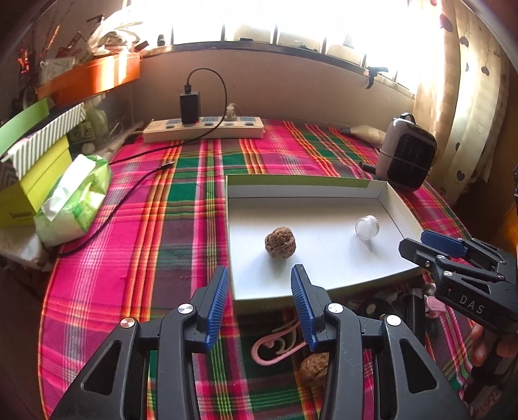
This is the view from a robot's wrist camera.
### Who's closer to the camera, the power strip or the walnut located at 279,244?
The walnut is the nearer one.

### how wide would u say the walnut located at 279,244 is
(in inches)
That'd be about 1.1 in.

